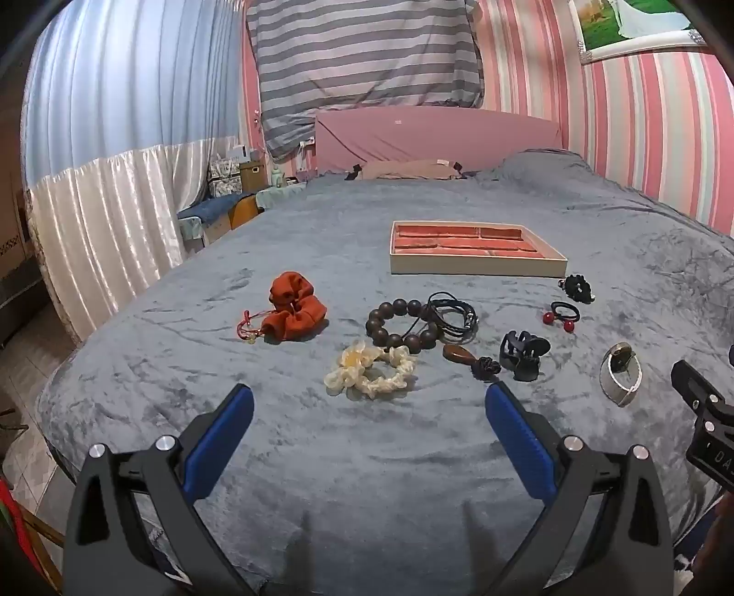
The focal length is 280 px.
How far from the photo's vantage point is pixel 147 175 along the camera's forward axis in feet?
3.645

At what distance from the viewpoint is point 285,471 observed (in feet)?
0.609

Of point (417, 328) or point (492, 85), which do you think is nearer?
point (417, 328)

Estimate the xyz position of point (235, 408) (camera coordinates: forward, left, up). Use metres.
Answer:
(0.088, 0.048, -0.039)

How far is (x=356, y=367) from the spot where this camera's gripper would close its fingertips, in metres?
0.133

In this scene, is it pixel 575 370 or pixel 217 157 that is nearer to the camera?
pixel 575 370

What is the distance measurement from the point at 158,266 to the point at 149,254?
0.346 ft

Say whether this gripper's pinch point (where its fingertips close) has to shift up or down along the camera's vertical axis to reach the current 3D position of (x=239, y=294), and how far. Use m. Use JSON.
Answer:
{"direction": "up", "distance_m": 0.047}

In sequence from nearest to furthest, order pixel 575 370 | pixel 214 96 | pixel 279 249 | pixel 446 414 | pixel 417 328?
pixel 446 414
pixel 575 370
pixel 417 328
pixel 279 249
pixel 214 96

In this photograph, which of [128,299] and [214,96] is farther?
[214,96]

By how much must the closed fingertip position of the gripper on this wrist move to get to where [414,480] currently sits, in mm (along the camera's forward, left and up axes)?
(45, -34, -97)

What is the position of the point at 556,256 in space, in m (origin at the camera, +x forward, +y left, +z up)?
(0.461, -0.369, 0.087)

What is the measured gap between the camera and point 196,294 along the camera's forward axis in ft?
1.518

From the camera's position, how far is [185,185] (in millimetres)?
1690

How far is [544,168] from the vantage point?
1.365 metres

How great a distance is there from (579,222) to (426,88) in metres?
1.676

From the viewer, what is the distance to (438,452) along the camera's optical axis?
194 mm

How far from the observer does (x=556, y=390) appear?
0.228 meters

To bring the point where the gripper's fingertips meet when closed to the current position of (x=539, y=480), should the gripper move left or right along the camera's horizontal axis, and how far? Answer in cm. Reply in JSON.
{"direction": "right", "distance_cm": 5.0}

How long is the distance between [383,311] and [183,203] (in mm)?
2132

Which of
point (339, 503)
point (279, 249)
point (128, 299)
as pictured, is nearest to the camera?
point (339, 503)

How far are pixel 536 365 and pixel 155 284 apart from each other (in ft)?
2.393

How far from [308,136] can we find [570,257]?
2.119m

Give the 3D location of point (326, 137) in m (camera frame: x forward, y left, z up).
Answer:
(1.929, 0.328, 1.279)

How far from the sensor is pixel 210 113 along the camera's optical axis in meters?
1.606

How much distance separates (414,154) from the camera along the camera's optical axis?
6.217 ft

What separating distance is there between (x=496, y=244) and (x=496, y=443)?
1.665ft
